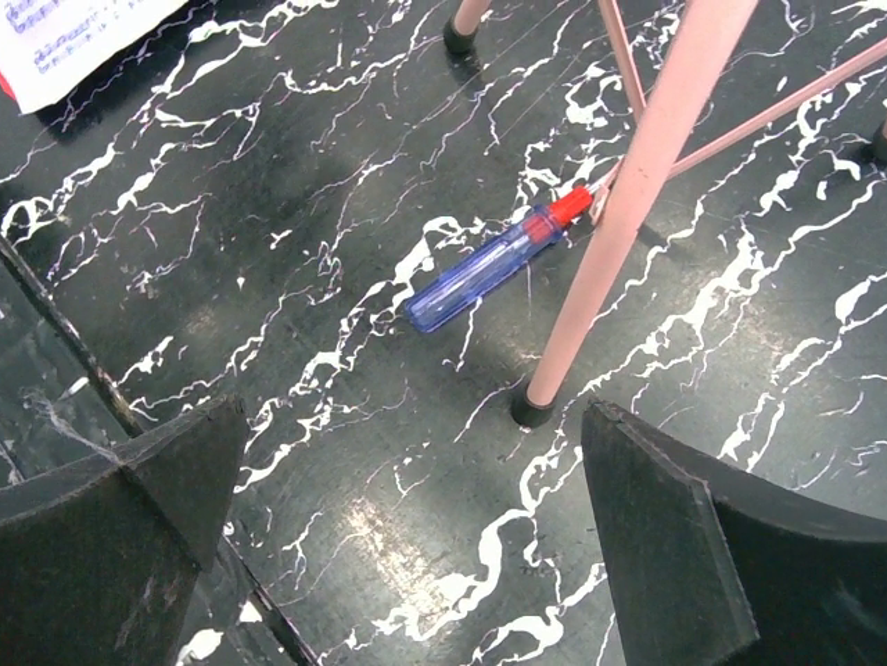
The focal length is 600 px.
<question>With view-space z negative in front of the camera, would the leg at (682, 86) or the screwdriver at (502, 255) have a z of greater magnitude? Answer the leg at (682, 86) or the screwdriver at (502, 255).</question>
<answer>the screwdriver</answer>
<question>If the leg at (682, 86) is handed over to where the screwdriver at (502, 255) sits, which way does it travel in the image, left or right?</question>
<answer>left</answer>
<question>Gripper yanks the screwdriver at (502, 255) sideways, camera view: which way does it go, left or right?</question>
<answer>left</answer>
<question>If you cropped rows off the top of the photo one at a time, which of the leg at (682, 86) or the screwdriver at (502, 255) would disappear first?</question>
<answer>the leg</answer>
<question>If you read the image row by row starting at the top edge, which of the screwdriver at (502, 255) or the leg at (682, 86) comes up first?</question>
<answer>the leg</answer>
